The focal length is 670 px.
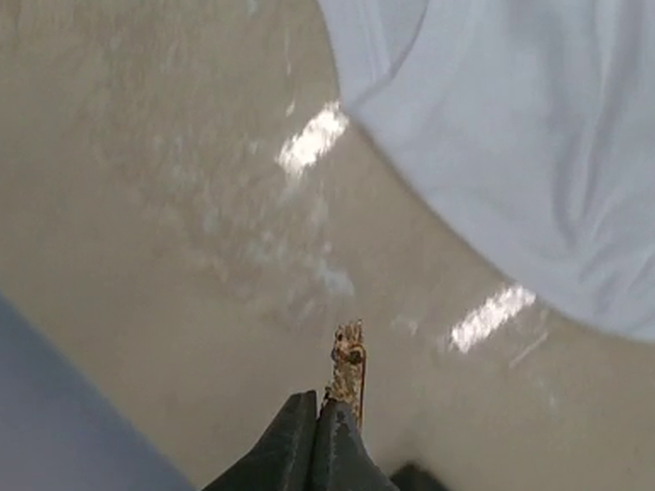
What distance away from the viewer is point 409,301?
34.3 cm

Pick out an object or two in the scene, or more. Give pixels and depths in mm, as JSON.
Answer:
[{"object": "brooch", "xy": [347, 359], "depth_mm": 152}, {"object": "garment", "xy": [652, 92], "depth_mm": 293}]

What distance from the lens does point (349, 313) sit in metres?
0.35

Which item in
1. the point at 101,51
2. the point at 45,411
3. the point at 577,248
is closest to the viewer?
the point at 577,248

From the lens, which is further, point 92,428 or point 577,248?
point 92,428

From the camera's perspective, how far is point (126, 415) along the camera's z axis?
38.9cm

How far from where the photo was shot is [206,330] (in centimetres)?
36.7

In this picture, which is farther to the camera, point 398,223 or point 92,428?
point 92,428

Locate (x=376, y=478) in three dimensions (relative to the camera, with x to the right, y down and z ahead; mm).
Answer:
(7, 34, 94)

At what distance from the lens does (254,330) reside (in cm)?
36.2

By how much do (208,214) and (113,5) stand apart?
0.11 m

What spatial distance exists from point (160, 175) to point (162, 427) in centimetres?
14.7

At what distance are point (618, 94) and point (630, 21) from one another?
0.03 m

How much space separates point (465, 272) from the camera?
1.095 feet

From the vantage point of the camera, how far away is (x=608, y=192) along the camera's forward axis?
0.30 meters

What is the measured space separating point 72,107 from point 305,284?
5.92 inches

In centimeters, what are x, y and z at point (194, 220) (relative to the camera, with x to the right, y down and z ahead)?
(-6.9, -1.3, 35.4)

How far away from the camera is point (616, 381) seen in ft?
1.09
